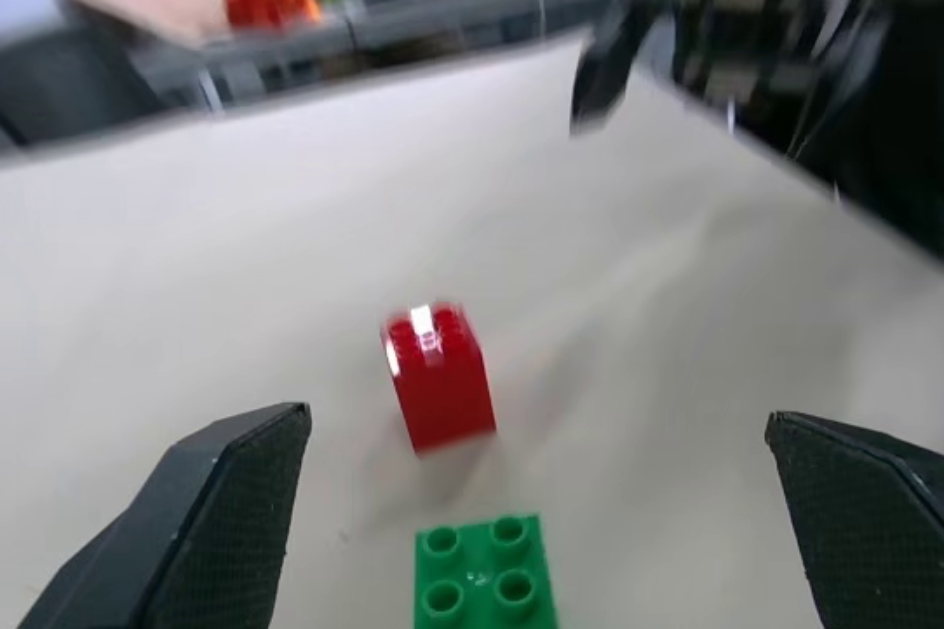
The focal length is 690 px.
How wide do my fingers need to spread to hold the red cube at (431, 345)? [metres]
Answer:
Approximately 0.030 m
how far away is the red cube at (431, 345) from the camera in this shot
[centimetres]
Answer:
Approximately 23.1 cm
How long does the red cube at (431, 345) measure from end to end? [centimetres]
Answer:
Approximately 5.0 cm
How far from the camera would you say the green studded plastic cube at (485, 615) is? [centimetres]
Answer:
Approximately 14.2 cm
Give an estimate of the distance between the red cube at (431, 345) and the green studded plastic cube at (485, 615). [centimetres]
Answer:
Approximately 11.0 cm
